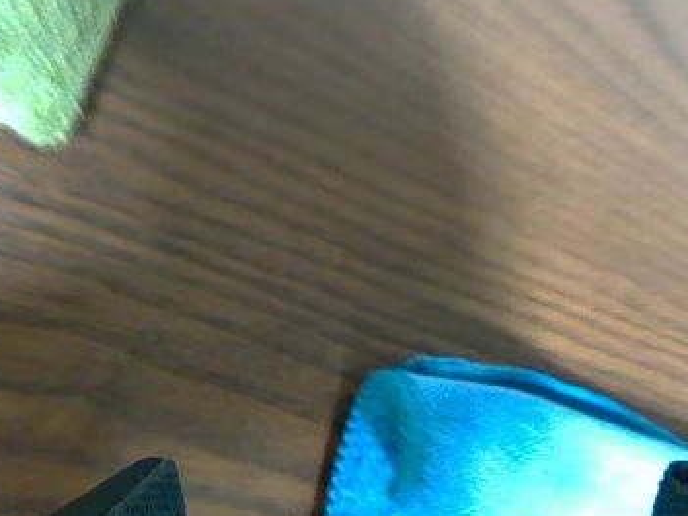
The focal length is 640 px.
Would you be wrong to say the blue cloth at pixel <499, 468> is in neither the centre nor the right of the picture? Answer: yes
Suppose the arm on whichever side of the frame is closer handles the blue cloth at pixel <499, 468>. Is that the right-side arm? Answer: yes
